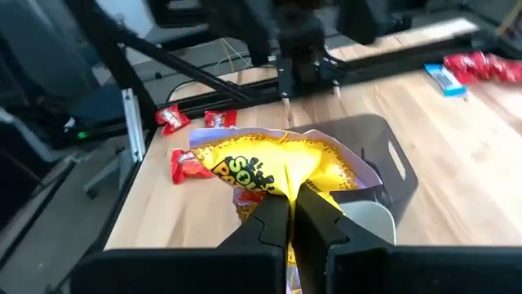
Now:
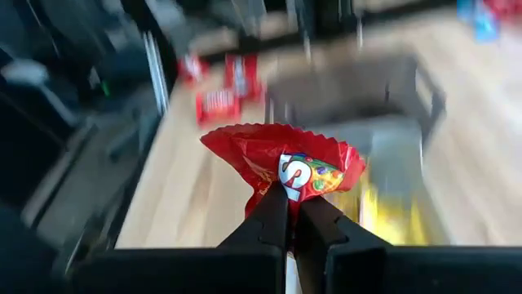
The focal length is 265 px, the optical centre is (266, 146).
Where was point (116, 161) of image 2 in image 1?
[94, 196]
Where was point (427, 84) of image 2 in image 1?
[400, 155]
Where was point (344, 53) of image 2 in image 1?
[322, 110]
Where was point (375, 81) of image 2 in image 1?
[350, 144]
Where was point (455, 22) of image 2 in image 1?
[425, 83]
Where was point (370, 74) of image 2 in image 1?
[345, 138]
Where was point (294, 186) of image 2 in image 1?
moved
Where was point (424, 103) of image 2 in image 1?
[398, 173]
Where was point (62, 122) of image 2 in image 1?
[38, 157]
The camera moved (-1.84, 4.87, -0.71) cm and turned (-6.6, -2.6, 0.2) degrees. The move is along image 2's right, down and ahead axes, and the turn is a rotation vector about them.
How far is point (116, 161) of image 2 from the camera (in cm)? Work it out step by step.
In image 1: (94, 196)
Lens distortion: small
Corrected for the turn = (94, 196) rotated by (6.6, 2.6, -0.2) degrees = (113, 165)
Parallax in y = 165 - 161 = 4 px, too small to triangulate
Depth by eye: about 184.2 cm
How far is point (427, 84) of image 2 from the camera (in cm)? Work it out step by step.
In image 1: (400, 155)
Lens distortion: small
Corrected for the turn = (400, 155) rotated by (6.6, 2.6, -0.2) degrees = (416, 124)
Parallax in y = 124 - 84 = 40 px
Pixels from centre = 124 - 146 = -22 px
Depth = (focal length * move down - pixels from centre * move ahead) / parallax = (265 * 4.87 - (-22) * (-0.71)) / 40 = (1290.55 - 15.62) / 40 = 1274.93 / 40 = 31.9 cm
